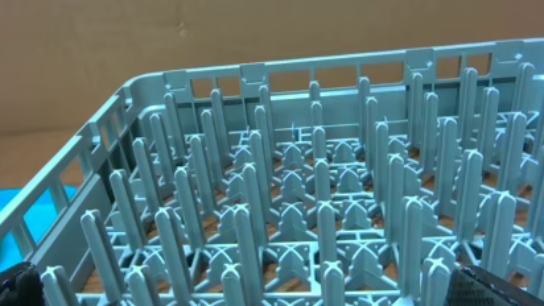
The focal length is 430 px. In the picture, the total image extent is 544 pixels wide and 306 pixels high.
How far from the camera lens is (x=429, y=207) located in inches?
14.45

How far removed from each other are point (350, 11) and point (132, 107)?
11.94 inches

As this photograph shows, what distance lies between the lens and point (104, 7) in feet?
1.826

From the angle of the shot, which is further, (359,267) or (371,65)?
(371,65)

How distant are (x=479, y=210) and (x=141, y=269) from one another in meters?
0.258

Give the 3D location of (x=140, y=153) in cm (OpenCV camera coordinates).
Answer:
(-12.9, 0.1, 41.2)

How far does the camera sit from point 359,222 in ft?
1.237

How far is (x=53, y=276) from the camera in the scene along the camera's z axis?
0.235 metres

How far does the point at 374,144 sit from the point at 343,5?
211 millimetres

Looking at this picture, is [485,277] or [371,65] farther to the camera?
[371,65]

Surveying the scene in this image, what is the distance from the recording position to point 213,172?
460mm

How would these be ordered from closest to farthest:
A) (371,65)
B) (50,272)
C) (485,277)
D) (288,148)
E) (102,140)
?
(485,277)
(50,272)
(102,140)
(288,148)
(371,65)

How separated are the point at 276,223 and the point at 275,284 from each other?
0.240 ft

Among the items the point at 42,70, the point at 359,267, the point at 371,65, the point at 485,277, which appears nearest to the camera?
the point at 485,277

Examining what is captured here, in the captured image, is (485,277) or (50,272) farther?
(50,272)

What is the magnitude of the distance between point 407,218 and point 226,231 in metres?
0.169

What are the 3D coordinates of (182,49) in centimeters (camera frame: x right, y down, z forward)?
(-12.4, -14.4, 58.3)

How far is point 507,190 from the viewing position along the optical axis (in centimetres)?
37.9

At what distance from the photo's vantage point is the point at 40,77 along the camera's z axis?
0.605m

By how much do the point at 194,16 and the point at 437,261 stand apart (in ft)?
1.496

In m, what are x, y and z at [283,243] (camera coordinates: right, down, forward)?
(0.009, 0.077, 0.370)

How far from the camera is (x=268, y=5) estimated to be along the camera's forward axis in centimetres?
55.4

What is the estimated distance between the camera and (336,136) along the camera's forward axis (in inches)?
19.93
